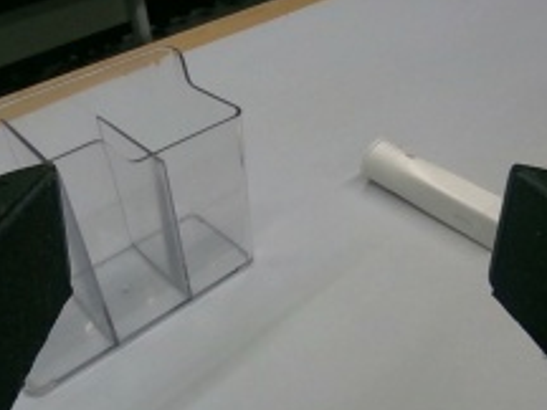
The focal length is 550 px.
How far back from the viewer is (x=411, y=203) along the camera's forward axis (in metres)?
0.32

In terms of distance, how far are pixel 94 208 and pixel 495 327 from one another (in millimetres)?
177

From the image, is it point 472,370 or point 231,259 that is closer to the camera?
point 472,370

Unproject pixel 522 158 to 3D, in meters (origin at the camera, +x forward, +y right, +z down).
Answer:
(0.350, 0.154, -0.029)

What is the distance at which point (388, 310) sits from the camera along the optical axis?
256mm

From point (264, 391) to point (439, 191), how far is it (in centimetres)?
14.2

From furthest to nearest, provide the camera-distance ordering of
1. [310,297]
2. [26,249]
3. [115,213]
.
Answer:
[310,297] > [115,213] > [26,249]

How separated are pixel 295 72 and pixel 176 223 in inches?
10.95

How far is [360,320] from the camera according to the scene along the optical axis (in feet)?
0.83

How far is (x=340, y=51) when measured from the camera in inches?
19.88

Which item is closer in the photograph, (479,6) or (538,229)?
(538,229)

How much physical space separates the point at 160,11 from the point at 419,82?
2.17m

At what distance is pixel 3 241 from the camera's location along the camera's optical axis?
77 millimetres

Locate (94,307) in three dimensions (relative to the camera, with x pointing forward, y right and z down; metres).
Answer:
(0.230, -0.076, 0.044)

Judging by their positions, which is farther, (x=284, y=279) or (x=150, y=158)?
(x=284, y=279)

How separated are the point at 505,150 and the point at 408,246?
0.12m

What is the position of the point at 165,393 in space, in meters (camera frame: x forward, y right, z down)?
(0.225, -0.045, 0.079)

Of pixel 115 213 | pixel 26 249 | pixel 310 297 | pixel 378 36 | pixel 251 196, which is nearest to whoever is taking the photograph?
pixel 26 249

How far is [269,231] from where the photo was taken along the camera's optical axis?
1.008 feet

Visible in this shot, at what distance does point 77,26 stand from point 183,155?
175.1 centimetres

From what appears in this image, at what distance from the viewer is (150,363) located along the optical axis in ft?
0.78

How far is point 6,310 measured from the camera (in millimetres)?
77

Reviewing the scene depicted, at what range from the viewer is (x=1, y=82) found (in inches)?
73.05
